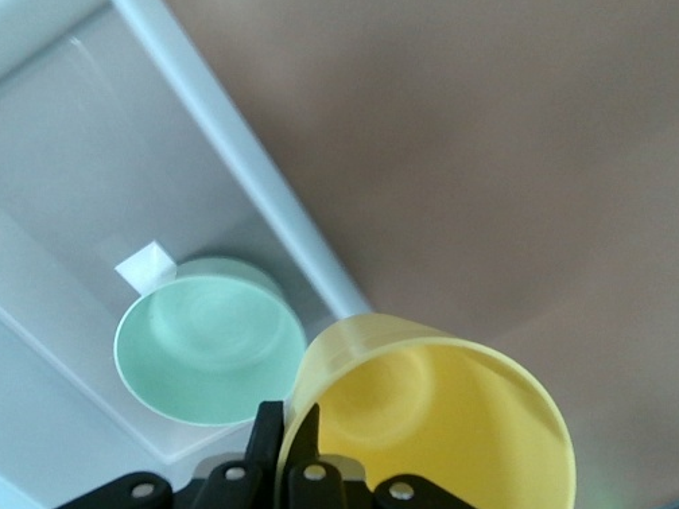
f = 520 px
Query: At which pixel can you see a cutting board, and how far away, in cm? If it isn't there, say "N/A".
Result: N/A
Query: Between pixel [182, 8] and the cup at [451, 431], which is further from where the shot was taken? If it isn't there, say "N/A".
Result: pixel [182, 8]
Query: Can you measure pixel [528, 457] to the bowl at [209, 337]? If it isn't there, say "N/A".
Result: 26.2 centimetres
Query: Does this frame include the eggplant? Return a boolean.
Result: false
